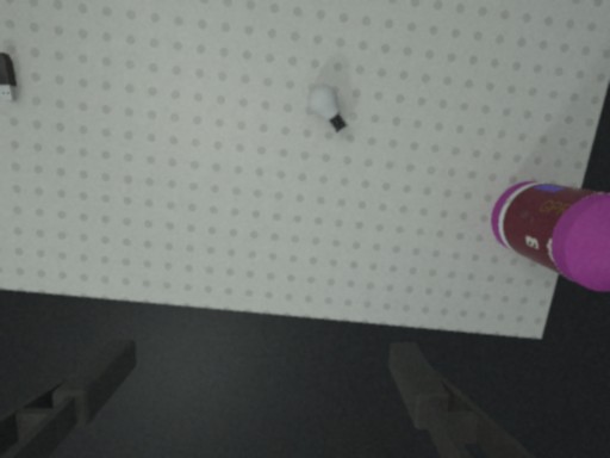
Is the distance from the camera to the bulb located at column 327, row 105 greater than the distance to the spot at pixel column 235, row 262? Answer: no
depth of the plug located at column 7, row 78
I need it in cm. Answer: Depth: 32.9 centimeters.
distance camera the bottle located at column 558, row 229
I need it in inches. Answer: Estimated at 11.3 inches.
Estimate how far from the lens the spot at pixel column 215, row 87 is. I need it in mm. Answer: Looks like 346 millimeters.
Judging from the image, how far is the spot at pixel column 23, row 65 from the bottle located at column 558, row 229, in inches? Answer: Around 17.7 inches, point to point.
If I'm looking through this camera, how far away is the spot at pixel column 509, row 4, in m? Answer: That's 0.340 meters.
